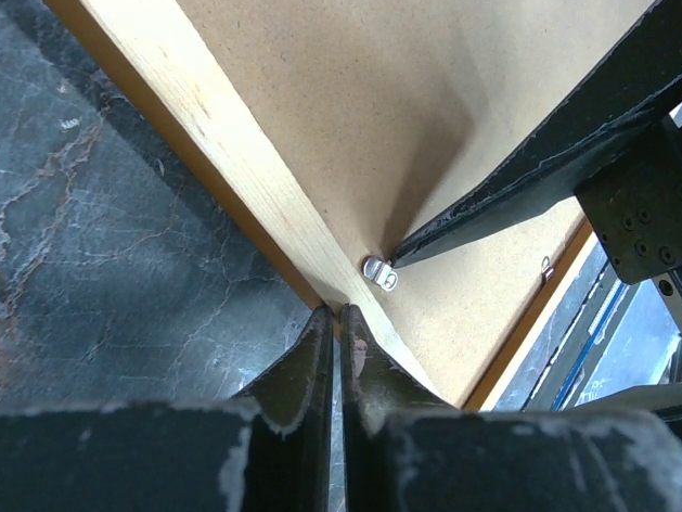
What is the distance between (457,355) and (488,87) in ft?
0.41

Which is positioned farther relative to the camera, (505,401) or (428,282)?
(505,401)

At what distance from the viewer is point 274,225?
119mm

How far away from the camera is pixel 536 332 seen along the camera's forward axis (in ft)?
0.90

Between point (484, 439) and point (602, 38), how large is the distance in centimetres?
27.5

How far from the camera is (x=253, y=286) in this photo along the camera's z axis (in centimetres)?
14.6

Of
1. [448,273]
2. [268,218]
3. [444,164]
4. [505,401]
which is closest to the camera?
[268,218]

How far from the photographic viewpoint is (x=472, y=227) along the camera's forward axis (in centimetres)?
15.5

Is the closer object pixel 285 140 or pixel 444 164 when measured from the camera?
pixel 285 140

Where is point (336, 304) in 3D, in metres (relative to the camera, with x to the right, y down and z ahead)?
(-0.001, 0.015, 0.144)

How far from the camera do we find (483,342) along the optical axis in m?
0.25

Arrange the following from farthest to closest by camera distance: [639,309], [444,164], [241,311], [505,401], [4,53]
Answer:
[639,309] > [505,401] > [444,164] > [241,311] > [4,53]

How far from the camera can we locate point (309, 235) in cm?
12.8

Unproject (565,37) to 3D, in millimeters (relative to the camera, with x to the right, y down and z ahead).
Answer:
(104, -101, 216)

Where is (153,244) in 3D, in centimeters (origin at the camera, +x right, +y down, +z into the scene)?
(-4.8, -0.3, 12.0)

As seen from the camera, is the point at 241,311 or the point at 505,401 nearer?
the point at 241,311

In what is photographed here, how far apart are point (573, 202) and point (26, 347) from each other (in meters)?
0.28

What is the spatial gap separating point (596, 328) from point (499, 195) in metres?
0.35

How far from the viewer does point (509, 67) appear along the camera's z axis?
0.626ft

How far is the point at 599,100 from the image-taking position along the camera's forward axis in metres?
0.12

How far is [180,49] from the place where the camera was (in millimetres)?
92

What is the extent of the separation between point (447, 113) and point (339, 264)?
75 mm

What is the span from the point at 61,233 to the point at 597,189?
16.7 cm
